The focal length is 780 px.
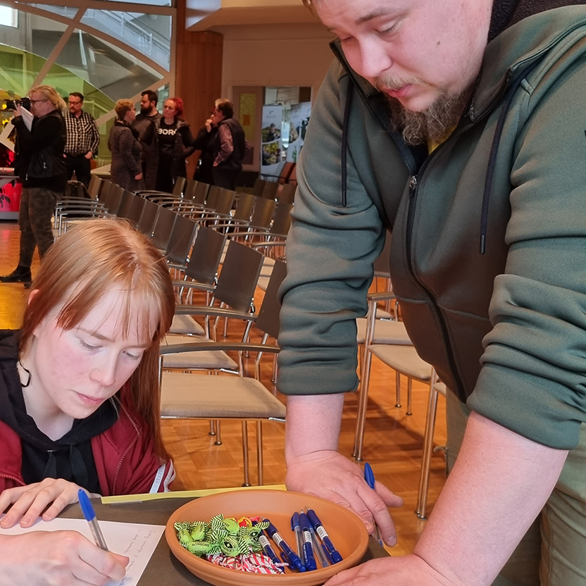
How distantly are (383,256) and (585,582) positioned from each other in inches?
126

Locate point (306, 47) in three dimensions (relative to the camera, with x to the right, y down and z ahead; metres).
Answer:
(0.20, -3.78, 11.87)

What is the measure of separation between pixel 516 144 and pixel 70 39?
12.3 m

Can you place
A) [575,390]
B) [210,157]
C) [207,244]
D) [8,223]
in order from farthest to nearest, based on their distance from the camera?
[8,223] > [210,157] > [207,244] > [575,390]

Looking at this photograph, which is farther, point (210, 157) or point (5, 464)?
point (210, 157)

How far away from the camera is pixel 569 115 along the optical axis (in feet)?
2.84

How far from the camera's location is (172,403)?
2456 mm

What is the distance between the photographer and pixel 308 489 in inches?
44.9

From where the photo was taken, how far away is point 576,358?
0.82m

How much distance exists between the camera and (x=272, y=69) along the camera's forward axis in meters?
12.2

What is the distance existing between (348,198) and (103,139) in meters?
11.8

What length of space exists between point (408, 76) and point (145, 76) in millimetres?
12298

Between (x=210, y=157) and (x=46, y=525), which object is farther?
(x=210, y=157)

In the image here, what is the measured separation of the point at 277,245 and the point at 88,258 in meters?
3.54

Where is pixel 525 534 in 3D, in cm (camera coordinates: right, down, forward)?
(36, 37, 122)

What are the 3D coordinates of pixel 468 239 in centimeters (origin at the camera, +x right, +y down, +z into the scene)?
(23, -7, 103)

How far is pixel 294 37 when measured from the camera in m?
11.9

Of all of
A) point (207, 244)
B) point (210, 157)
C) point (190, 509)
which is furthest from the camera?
point (210, 157)

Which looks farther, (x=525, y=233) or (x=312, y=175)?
(x=312, y=175)

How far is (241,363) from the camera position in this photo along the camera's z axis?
317 cm

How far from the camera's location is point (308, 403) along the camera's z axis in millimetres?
1199

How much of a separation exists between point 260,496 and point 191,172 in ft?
39.5

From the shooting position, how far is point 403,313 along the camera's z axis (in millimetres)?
1292
